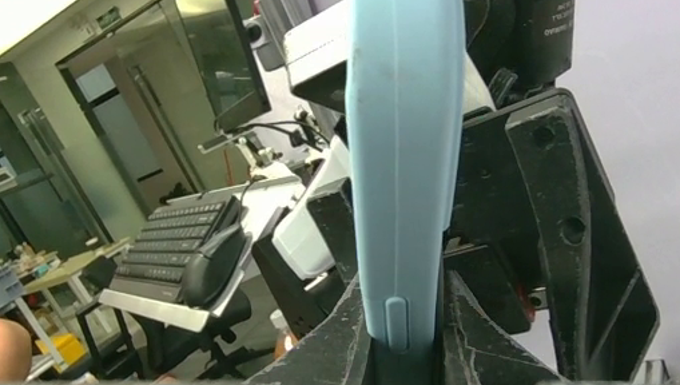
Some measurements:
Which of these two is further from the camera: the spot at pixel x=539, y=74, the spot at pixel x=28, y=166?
the spot at pixel x=28, y=166
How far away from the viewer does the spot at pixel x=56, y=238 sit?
550 cm
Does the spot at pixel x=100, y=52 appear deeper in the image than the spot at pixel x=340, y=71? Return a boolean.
true
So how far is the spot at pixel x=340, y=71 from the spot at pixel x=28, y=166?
595 cm
